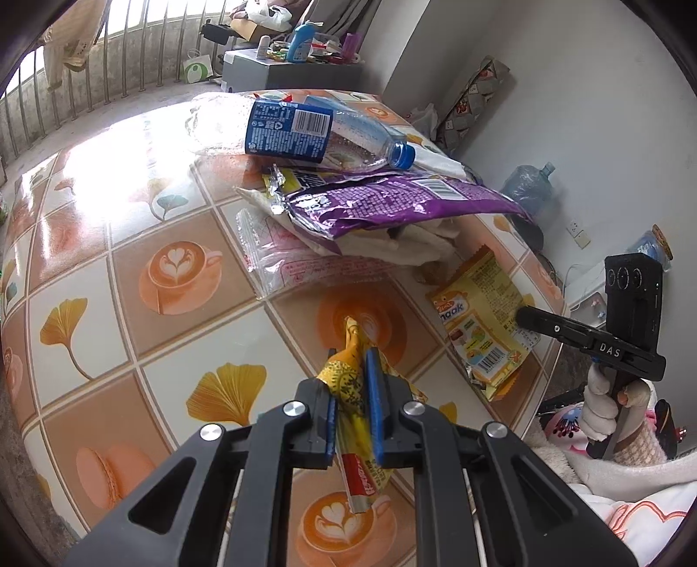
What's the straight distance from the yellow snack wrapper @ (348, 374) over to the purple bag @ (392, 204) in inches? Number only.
3.8
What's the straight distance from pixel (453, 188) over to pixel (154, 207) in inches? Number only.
9.6
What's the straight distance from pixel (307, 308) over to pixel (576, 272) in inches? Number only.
68.7
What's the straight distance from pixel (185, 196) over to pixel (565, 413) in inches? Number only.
27.4
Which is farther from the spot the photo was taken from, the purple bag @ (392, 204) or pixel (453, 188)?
pixel (453, 188)
